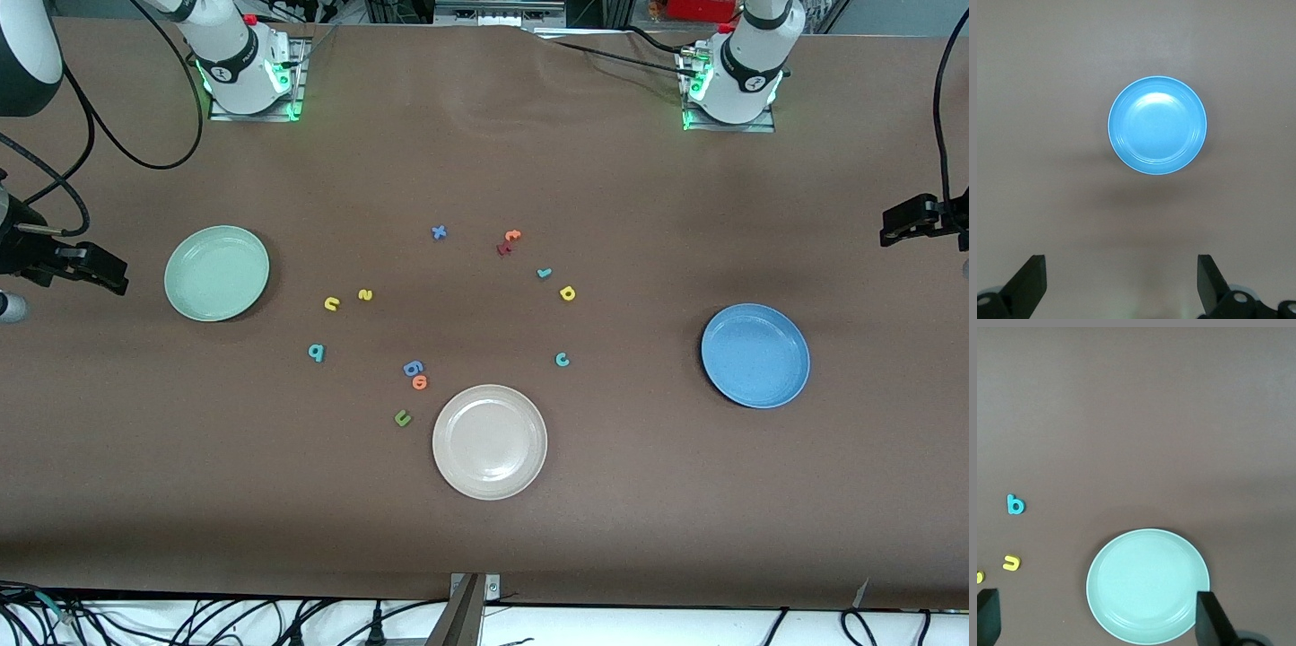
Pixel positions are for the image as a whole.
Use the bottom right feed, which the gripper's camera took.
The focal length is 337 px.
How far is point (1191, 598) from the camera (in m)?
0.562
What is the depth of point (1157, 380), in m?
0.518
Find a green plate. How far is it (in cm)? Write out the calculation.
Pixel: (1148, 585)
Endpoints: (1122, 639), (1171, 533)
Size in pixels = √((1171 − 1122)² + (639 − 533)²) = 117 px
Physical size ≈ 19.8 cm
Distance from the camera = focal length × physical size ÷ size in pixels = 337 × 19.8 ÷ 117 = 57.0 cm
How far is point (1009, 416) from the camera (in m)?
0.522
